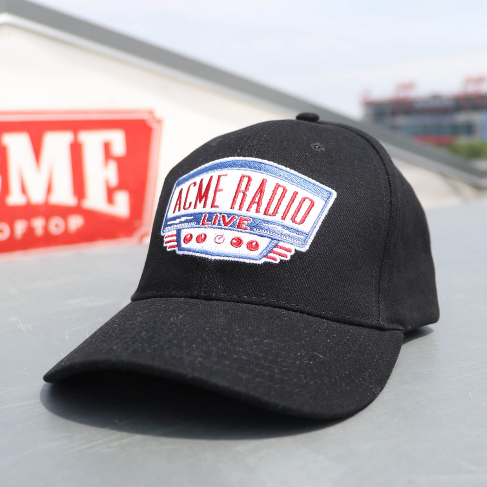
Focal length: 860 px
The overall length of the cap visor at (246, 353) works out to 18 centimetres.
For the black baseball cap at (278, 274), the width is 18 centimetres.
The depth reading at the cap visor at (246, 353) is 46 centimetres.
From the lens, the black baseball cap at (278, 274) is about 52 centimetres away.
